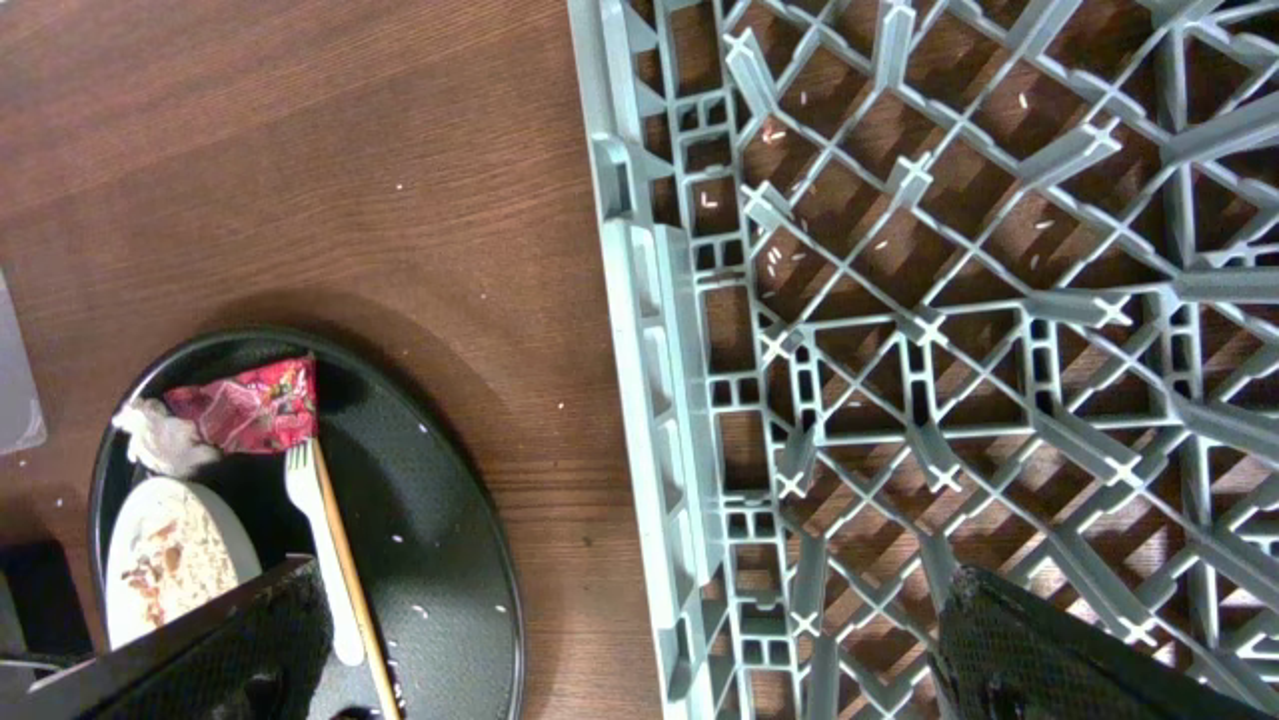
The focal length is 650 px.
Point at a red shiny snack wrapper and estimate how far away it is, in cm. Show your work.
Pixel: (250, 411)
Edges: (237, 374), (257, 452)
Size in the image = sqrt((257 - 237)**2 + (452 - 374)**2) = 81 px
Physical size ~ 5.2 cm
Depth = focal length * physical size / size in the image = 650 * 5.2 / 81 = 41.7 cm
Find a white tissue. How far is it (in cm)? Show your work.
Pixel: (166, 447)
Edges: (118, 413), (201, 465)
Size in the image = sqrt((201 - 118)**2 + (465 - 413)**2) = 98 px
Physical size ~ 6.8 cm
Depth = focal length * physical size / size in the image = 650 * 6.8 / 98 = 45.1 cm
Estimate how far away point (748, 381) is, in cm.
31.9
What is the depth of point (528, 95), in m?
0.355
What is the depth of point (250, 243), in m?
0.428
